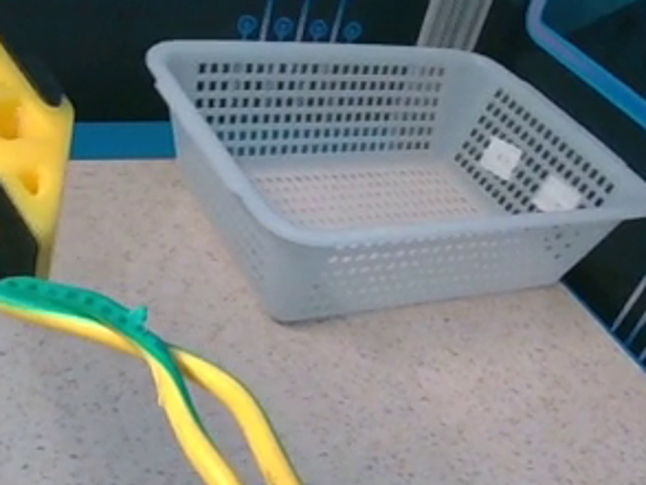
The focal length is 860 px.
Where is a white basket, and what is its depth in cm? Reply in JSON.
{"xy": [368, 176], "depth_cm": 78.8}
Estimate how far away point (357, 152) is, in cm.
79.5
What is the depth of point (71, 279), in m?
0.59
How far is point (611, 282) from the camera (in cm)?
72.1
